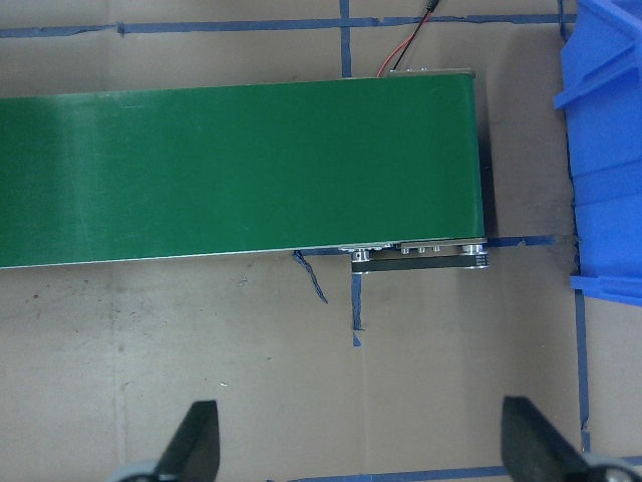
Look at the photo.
* **straight-line distance pixel (275,286) to pixel (476,44) (inches):** 13
* **pixel (218,223) compared to pixel (476,44), nearer:** pixel (218,223)
* **sensor-to-pixel (229,276) distance (inches):** 19
* **pixel (121,454) depth (inches):** 19
* **straight-line distance pixel (218,223) to pixel (121,454) (inches):** 10
